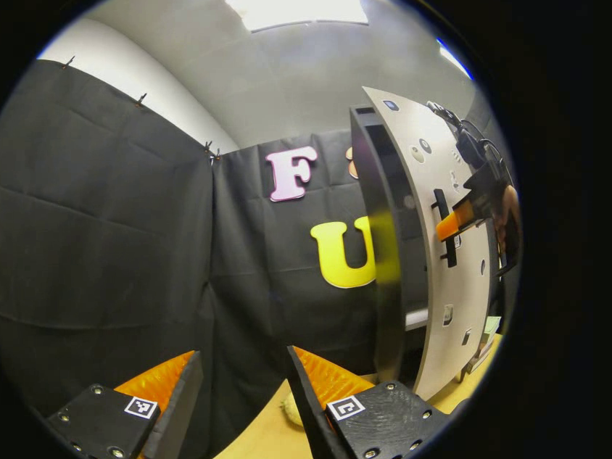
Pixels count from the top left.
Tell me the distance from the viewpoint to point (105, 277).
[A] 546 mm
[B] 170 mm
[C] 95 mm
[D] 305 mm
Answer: [A]
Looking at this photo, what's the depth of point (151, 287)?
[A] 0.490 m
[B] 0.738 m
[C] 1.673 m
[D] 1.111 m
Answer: [B]
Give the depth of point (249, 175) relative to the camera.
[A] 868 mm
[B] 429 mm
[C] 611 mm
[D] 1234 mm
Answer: [D]
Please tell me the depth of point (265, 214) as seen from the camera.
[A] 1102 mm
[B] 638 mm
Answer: [A]
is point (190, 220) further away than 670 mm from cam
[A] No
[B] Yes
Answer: [B]
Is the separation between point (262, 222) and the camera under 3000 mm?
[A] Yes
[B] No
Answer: [A]
